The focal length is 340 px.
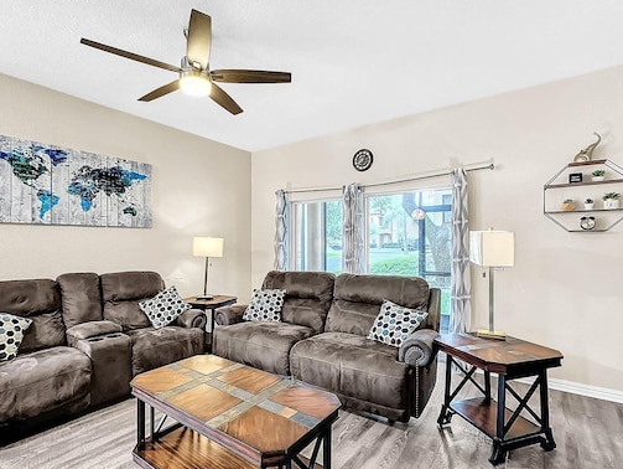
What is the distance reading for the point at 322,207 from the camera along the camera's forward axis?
5375 mm

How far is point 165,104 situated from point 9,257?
2.18m

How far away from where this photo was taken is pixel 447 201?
4203mm

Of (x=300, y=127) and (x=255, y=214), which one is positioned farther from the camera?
(x=255, y=214)

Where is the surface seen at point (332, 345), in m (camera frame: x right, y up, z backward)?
(0.18, -0.99, -3.04)

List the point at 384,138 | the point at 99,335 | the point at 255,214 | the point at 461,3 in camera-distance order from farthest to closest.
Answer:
the point at 255,214 > the point at 384,138 > the point at 99,335 > the point at 461,3

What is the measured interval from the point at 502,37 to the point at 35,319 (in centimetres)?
450

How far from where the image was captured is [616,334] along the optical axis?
3164mm

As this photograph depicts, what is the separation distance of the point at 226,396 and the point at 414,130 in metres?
3.67

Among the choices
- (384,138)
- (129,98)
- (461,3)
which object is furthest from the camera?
(384,138)

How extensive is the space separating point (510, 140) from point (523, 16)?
1.46 metres

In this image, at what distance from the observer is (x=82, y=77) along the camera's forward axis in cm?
319

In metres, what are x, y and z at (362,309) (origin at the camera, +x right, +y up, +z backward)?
(0.51, -0.77, -3.53)

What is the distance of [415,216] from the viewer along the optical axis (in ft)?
14.5

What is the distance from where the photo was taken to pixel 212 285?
504cm

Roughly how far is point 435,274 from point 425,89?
6.94 ft

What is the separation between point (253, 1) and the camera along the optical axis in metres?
2.26

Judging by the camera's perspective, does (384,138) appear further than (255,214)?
No

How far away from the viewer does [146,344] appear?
3089 millimetres

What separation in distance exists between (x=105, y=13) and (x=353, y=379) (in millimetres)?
3209

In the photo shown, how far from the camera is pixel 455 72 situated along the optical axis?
327 centimetres

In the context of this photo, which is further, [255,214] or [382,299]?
[255,214]

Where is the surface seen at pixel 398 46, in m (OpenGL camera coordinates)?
(0.68, 1.49, -2.81)
